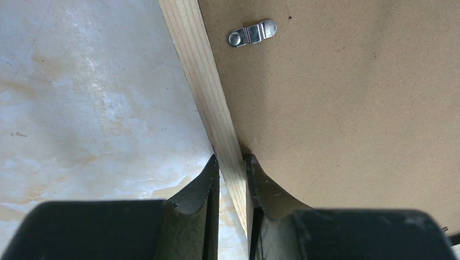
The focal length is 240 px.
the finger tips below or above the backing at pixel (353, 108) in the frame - below
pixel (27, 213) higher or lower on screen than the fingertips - lower
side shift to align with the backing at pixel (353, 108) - right: 7.7 centimeters
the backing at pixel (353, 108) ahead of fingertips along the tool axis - 2.6 centimeters
